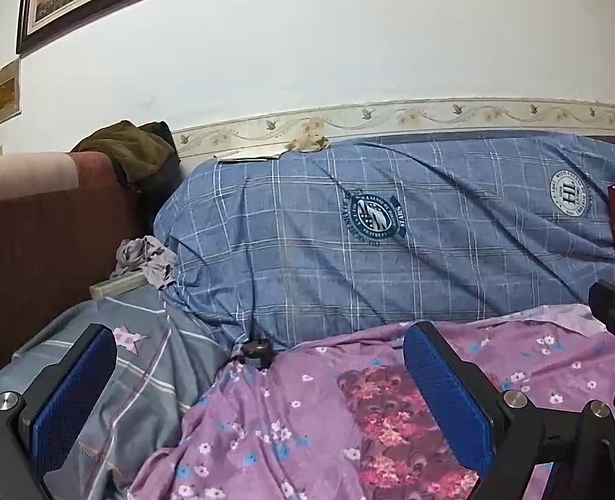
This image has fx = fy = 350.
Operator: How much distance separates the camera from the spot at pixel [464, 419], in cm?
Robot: 7.9 centimetres
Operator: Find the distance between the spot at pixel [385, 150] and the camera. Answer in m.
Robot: 0.839 metres
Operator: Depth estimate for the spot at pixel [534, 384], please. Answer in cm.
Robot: 49.7 centimetres
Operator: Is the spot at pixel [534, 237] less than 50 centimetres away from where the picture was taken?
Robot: no
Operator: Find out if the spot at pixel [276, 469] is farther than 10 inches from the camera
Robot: yes
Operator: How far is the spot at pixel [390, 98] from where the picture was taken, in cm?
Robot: 99.1 centimetres
